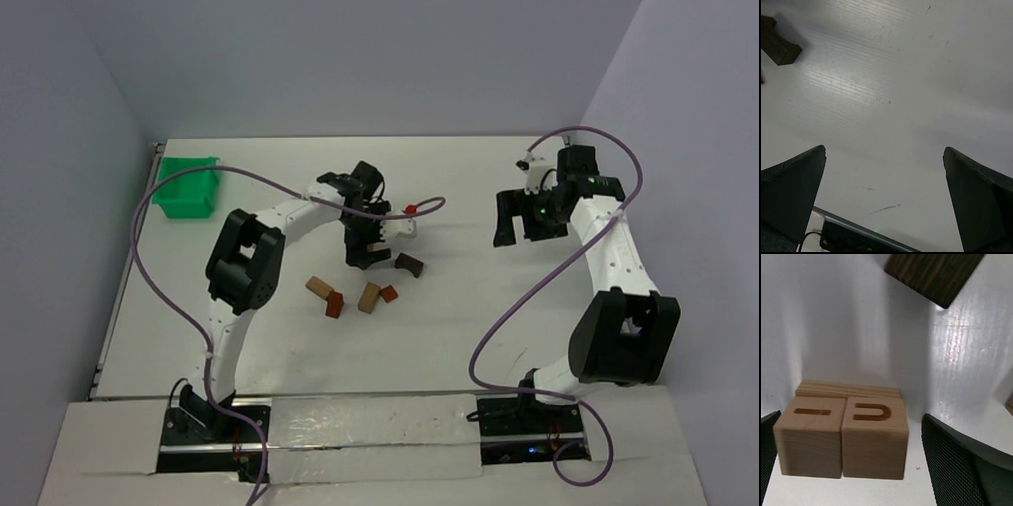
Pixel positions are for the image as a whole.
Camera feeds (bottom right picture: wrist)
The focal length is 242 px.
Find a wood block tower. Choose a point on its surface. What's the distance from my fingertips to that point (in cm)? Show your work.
Where the fingertips would meet: pixel (850, 417), depth ≈ 14.9 cm
Wood block tower: pixel (843, 436), depth ≈ 10.6 cm
Forward = object depth - fingertip depth = 10.6 - 14.9 = -4.3 cm
Right of the fingertips ≈ -0.1 cm
Down from the fingertips ≈ 0.3 cm
Straight-line distance = √(forward² + right² + down²) = √((-4.3)² + (-0.1)² + 0.3²) = 4.3 cm
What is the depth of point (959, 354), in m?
0.13
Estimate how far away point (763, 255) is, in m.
0.11
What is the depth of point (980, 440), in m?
0.15
